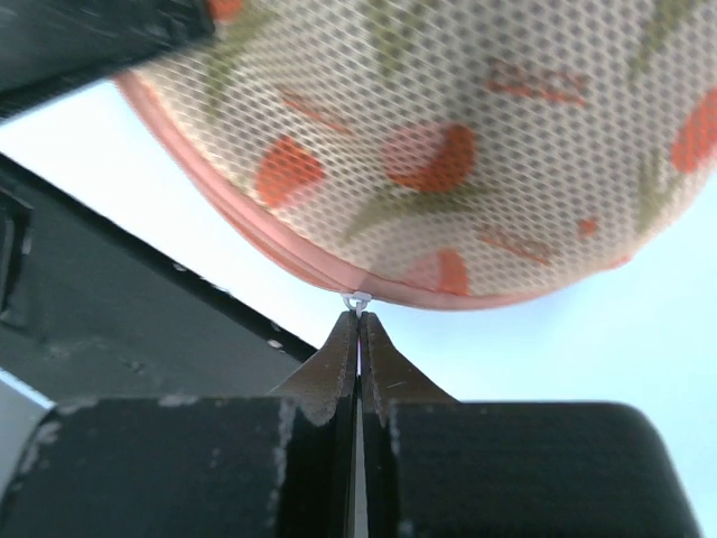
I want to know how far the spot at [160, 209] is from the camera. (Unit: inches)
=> 7.6 in, roughly.
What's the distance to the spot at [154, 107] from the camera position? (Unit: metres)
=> 0.133 m.
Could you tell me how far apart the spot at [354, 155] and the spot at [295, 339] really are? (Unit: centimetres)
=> I'd say 10.1 cm.
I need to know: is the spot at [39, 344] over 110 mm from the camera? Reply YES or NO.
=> YES
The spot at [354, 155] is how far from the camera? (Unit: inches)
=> Its depth is about 5.1 in.
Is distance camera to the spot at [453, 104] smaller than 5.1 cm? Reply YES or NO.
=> NO
